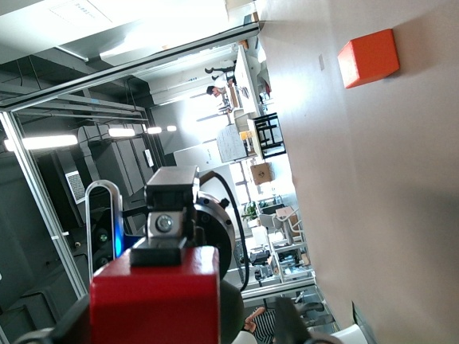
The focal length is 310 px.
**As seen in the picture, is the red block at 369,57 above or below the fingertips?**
above

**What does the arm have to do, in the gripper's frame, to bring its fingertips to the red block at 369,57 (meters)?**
right by 0.201 metres, up by 0.196 metres, forward by 0.222 metres

